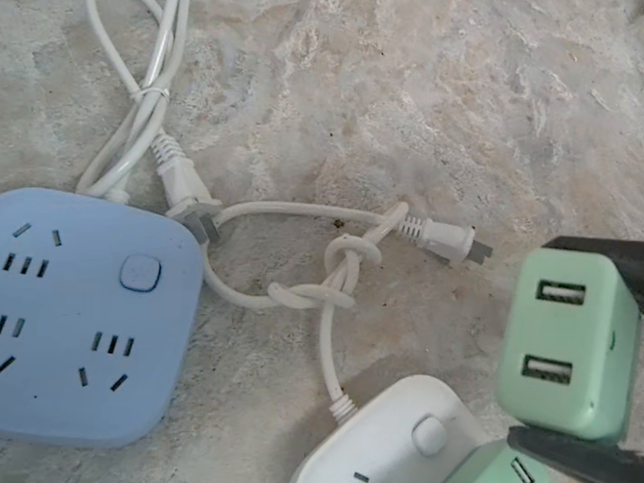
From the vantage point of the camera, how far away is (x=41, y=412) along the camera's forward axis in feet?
0.91

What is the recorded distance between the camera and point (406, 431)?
11.77 inches

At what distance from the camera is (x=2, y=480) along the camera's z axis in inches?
11.55

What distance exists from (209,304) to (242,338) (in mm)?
24

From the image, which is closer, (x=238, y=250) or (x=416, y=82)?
(x=238, y=250)

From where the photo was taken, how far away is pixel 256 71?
397mm

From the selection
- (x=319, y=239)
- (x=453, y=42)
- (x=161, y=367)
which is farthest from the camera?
(x=453, y=42)

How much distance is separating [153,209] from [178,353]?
8.6cm

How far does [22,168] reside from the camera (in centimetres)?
34.4

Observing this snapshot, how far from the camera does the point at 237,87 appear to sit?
0.39 m

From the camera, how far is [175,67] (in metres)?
0.37

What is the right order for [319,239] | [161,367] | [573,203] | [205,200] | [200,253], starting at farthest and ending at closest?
[573,203] → [319,239] → [205,200] → [200,253] → [161,367]

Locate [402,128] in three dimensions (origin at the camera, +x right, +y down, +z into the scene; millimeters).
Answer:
(57, -71, 404)

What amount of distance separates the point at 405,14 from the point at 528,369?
356 millimetres

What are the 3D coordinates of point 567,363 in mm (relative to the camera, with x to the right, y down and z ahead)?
(59, 28, 137)

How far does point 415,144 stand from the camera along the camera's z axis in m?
0.40

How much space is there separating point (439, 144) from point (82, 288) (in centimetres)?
22.6

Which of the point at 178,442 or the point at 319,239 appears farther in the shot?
the point at 319,239

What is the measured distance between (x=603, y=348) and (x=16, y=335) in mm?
243

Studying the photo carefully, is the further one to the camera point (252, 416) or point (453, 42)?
point (453, 42)

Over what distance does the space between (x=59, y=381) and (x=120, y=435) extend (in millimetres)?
32

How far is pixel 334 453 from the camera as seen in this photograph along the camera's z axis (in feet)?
0.95

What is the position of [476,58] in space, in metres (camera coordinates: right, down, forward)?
(0.120, -0.131, 0.444)
